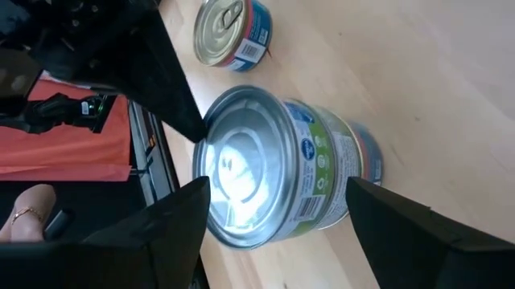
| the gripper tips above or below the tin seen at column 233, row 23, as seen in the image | below |
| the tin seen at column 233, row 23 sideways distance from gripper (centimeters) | 3.1 left |
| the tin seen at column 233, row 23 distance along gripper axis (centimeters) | 17.8 |
